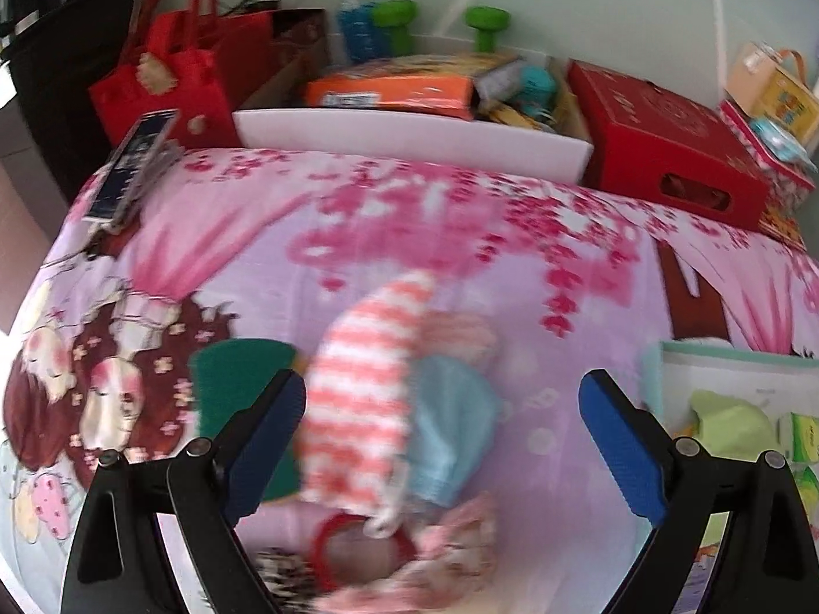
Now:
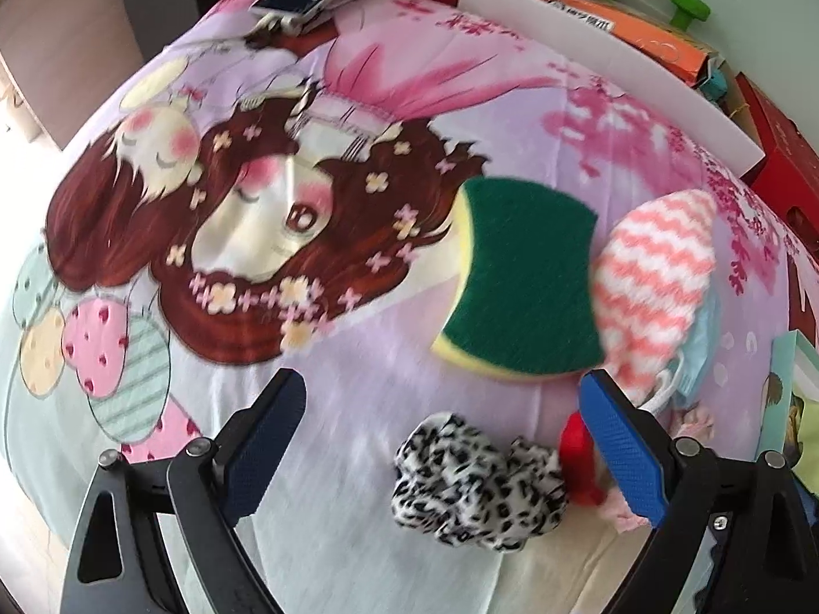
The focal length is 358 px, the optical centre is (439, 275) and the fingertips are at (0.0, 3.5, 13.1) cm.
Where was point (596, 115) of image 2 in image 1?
[350, 213]
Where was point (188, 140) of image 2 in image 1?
[62, 354]
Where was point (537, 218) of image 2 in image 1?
[237, 374]
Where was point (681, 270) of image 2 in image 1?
[368, 384]
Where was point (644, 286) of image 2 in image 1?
[342, 408]
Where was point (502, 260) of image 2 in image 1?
[217, 421]
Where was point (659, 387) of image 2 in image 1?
[384, 501]
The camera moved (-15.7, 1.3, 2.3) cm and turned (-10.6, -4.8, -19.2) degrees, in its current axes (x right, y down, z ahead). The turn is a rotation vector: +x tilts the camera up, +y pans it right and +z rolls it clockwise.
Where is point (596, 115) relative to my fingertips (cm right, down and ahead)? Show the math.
Match in image 1: (350, 213)
Lens distortion: too large to triangulate
Depth by eye ≈ 26.4 cm
Right of the camera ≈ 13.5 cm
Down from the camera ≈ -13.8 cm
From the fingertips = (right, down, depth) − fingertips = (13.5, -13.8, 26.4) − (0.0, 3.5, 13.1) = (13.5, -17.3, 13.3) cm
If I closed now, would that point be between the fingertips? no
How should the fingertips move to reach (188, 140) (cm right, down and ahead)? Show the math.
Match in image 1: (62, 354)
Lens distortion: too large to triangulate
Depth by eye ≈ 18.0 cm
Right of the camera ≈ -16.5 cm
Down from the camera ≈ -8.9 cm
From the fingertips = (right, down, depth) − fingertips = (-16.5, -8.9, 18.0) − (0.0, 3.5, 13.1) = (-16.5, -12.4, 4.9) cm
If I closed now, would that point be between the fingertips? no
